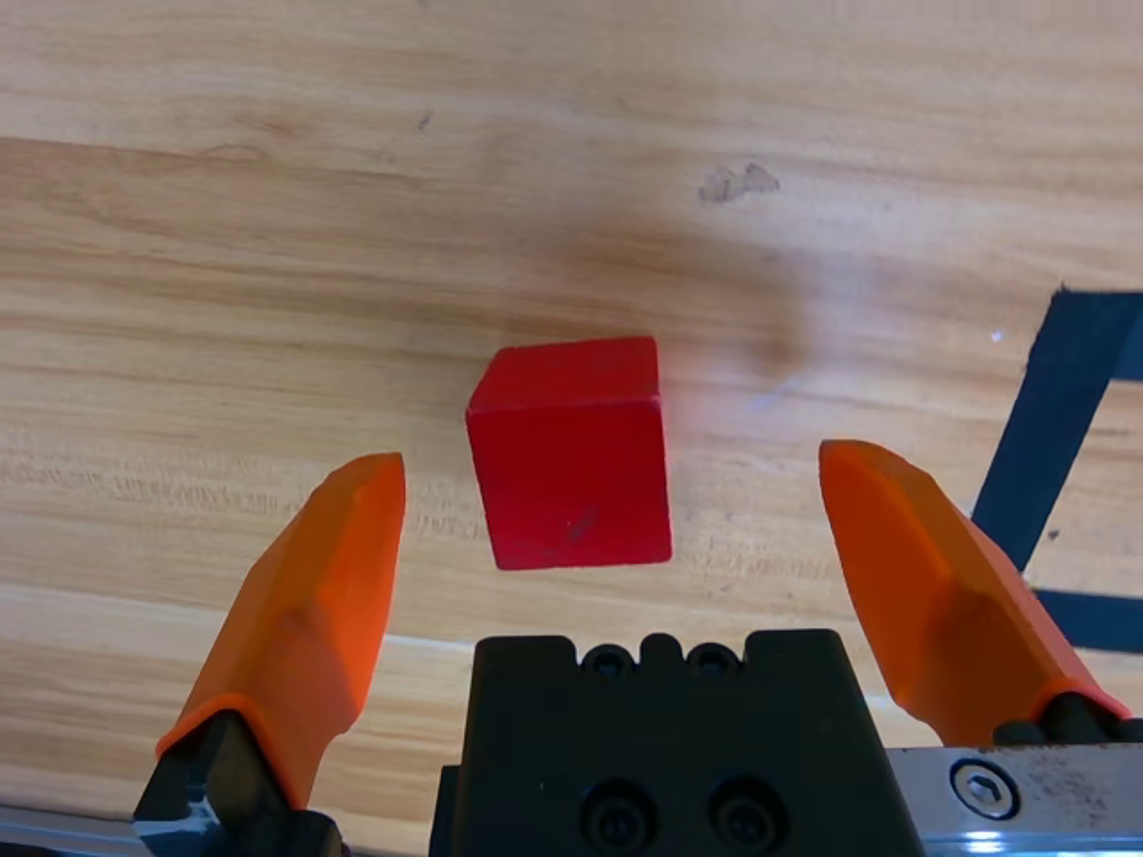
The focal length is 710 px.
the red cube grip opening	0.040 m
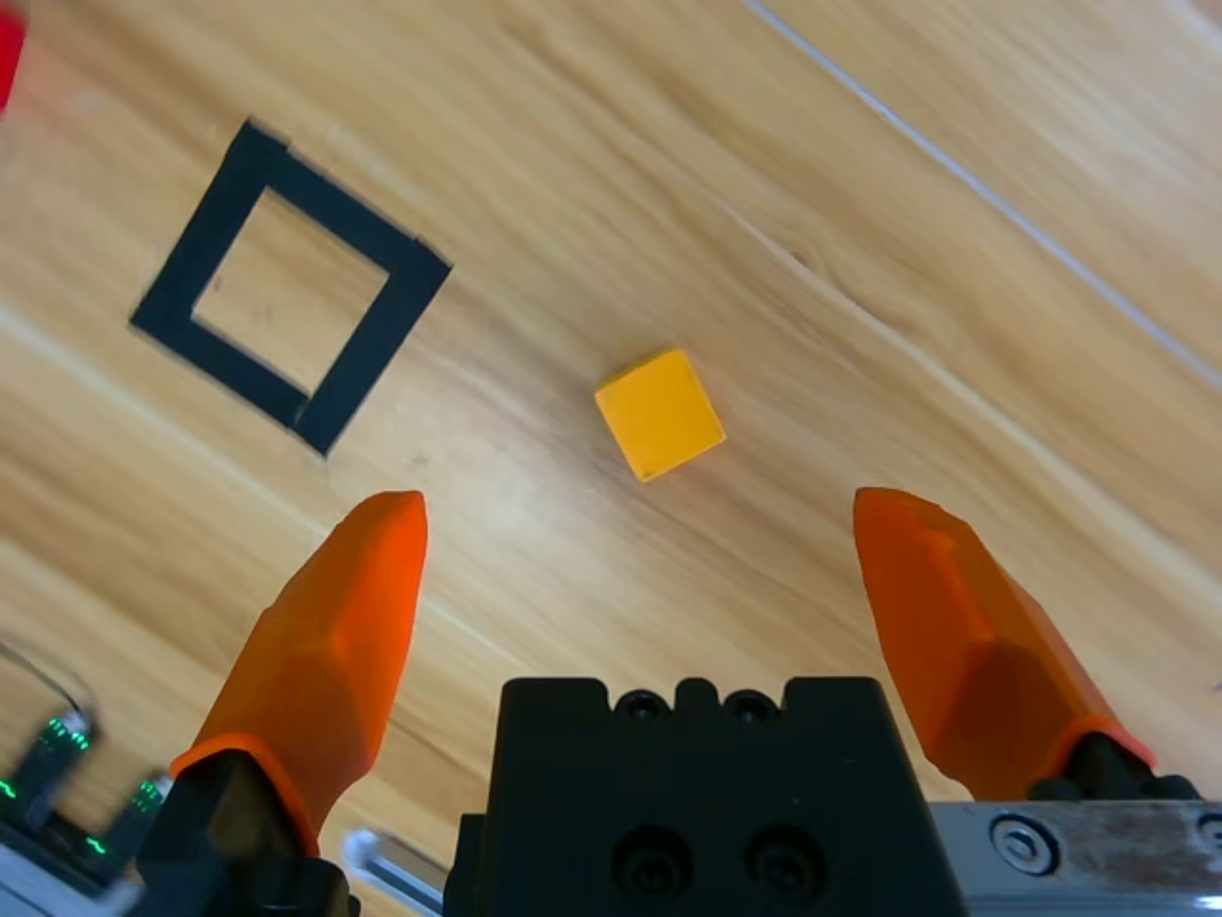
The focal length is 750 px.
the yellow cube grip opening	0.039 m
